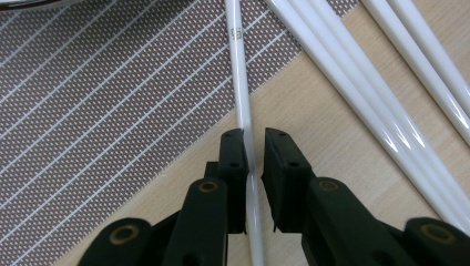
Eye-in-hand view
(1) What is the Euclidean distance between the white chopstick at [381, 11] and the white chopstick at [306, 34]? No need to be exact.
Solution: 4 centimeters
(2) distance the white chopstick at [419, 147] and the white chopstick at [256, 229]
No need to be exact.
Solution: 9 centimeters
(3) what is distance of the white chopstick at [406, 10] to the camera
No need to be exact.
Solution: 11 centimeters
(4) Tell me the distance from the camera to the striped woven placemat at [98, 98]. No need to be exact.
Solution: 12 centimeters
